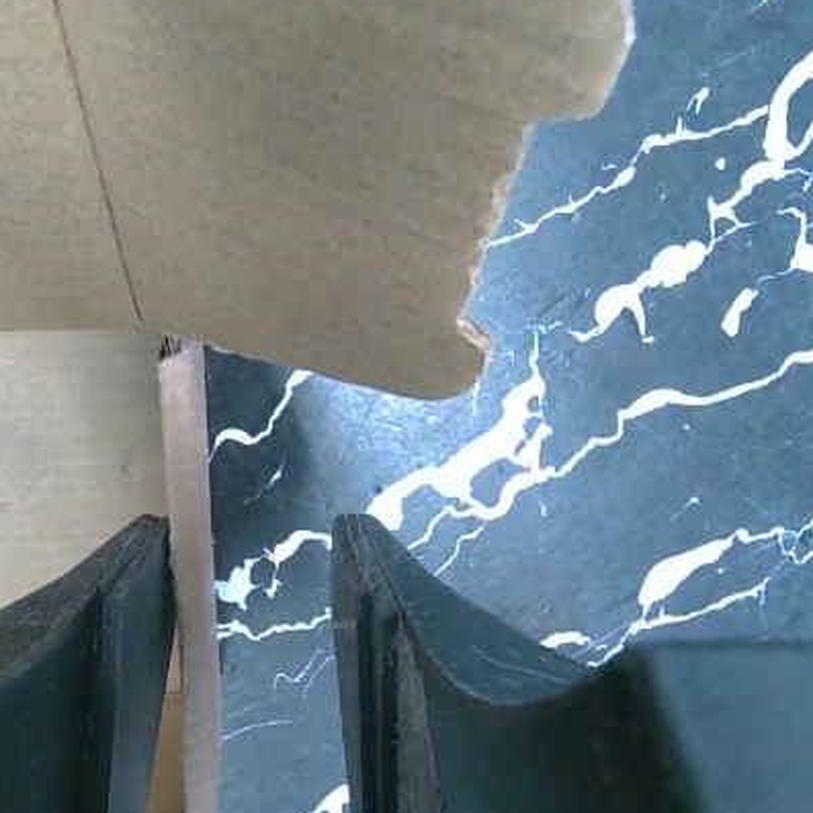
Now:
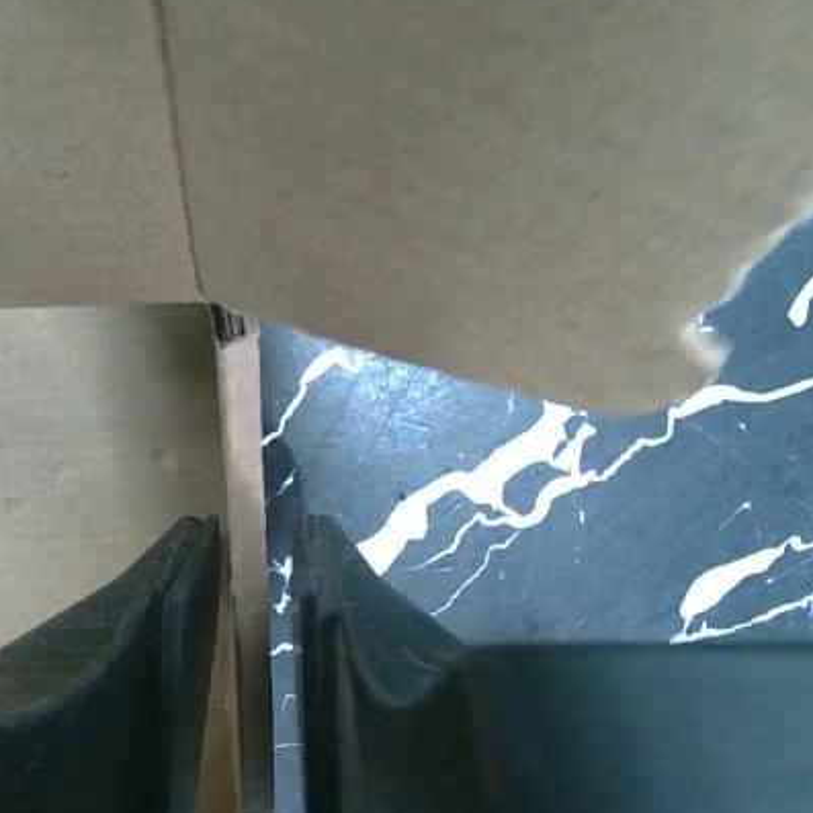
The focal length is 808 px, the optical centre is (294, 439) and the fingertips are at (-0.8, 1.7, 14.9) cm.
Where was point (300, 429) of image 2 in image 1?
[286, 428]
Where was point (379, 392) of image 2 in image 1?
[356, 395]
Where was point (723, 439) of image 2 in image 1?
[670, 438]
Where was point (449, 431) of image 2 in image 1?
[419, 430]
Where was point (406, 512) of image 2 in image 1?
[383, 505]
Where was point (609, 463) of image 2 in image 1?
[565, 460]
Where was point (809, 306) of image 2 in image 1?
[740, 318]
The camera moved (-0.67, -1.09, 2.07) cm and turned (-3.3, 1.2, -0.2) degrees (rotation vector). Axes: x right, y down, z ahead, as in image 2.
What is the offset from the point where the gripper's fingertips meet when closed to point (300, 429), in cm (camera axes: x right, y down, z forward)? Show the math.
Match in image 1: (286, 428)
Lens distortion: small
Corrected for the turn = (286, 428) rotated by (3.3, -1.2, 0.2) degrees = (269, 381)
Parallax in y = 381 − 429 = -48 px
Pixels from centre = 381 − 439 = -58 px
Depth = (focal length × move down − pixels from centre × move ahead) / parallax = (808 × (-1.09) − (-58) × 2.07) / (-48) = (-880.72 − (-120.06)) / (-48) = -760.66 / (-48) = 15.8 cm
Right of the camera = (x − centre x) × depth / focal length = (300 − 294) × 15.8 / 808 = 0.1 cm
Down from the camera = (y − centre y) × depth / focal length = (429 − 439) × 15.8 / 808 = -0.2 cm
From the fingertips = (right, down, depth) − fingertips = (0.1, -0.2, 15.8) − (-0.8, 1.7, 14.9) = (0.9, -1.9, 0.9) cm
Is that point where the fingertips would close? no
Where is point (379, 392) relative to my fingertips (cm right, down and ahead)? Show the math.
Match in image 1: (356, 395)
Lens distortion: small
Corrected for the turn = (356, 395) rotated by (3.3, -1.2, 0.2) degrees = (339, 348)
Parallax in y = 348 − 392 = -44 px
Pixels from centre = 348 − 439 = -91 px
Depth = (focal length × move down − pixels from centre × move ahead) / parallax = (808 × (-1.09) − (-91) × 2.07) / (-44) = (-880.72 − (-188.37)) / (-44) = -692.35 / (-44) = 15.7 cm
Right of the camera = (x − centre x) × depth / focal length = (379 − 294) × 15.7 / 808 = 1.7 cm
Down from the camera = (y − centre y) × depth / focal length = (392 − 439) × 15.7 / 808 = -0.9 cm
From the fingertips = (right, down, depth) − fingertips = (1.7, -0.9, 15.7) − (-0.8, 1.7, 14.9) = (2.5, -2.6, 0.8) cm
Is that point where the fingertips would close? no
